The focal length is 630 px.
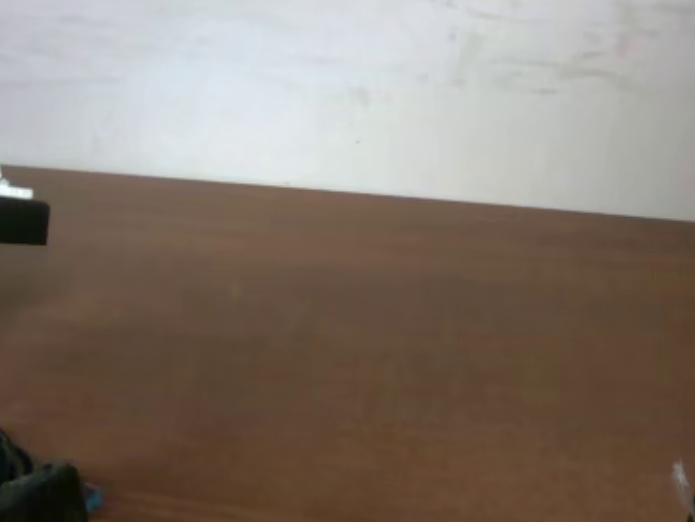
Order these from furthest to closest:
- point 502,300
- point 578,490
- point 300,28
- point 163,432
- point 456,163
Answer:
point 456,163 → point 300,28 → point 502,300 → point 163,432 → point 578,490

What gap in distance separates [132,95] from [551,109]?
1.293 ft

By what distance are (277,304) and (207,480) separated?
15.9cm

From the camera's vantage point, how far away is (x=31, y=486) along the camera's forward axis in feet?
0.278

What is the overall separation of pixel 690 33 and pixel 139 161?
0.524m

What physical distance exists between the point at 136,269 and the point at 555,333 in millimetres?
314

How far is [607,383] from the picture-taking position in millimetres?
377

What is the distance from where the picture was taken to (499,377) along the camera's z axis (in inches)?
15.02

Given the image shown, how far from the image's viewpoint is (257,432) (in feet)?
1.113

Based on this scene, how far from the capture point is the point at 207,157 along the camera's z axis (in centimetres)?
63.3

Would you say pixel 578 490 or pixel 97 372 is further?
pixel 97 372

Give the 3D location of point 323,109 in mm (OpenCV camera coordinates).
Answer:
(-21, -142, 593)

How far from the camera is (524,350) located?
406mm

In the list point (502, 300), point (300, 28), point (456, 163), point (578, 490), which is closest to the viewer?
point (578, 490)

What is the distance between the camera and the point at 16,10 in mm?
593

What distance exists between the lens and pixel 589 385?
0.375 meters

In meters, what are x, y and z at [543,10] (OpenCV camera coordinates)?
(0.167, -0.212, 0.523)

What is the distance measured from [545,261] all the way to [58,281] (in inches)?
14.87

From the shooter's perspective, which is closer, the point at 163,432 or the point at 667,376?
the point at 163,432

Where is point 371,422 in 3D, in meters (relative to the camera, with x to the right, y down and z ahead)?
(0.014, 0.090, 0.347)

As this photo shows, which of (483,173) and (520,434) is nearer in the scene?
(520,434)

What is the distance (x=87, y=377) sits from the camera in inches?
14.84

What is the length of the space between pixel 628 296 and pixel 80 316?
39.7cm
